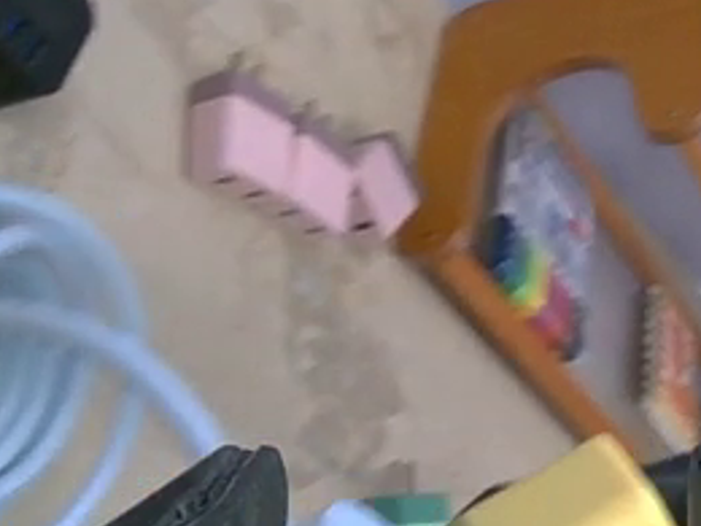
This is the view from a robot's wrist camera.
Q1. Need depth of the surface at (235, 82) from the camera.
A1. 49.5 cm

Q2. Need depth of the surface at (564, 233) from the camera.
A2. 71.3 cm

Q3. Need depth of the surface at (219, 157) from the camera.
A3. 48.5 cm

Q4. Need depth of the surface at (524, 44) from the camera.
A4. 65.4 cm

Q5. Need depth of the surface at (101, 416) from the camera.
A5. 43.4 cm

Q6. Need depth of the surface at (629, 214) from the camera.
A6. 86.3 cm

